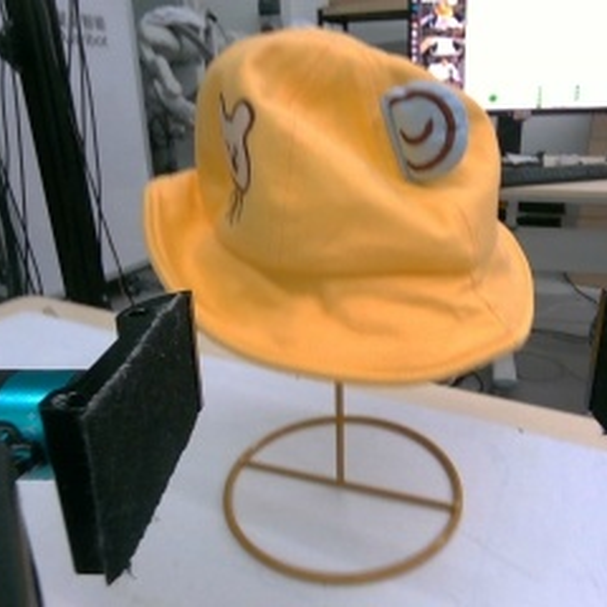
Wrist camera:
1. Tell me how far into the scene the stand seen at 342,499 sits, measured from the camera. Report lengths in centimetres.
36.3 centimetres
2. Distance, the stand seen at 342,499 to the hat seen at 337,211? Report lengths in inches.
8.7 inches
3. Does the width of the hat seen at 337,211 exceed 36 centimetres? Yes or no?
No
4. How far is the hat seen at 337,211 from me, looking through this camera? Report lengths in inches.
8.6 inches
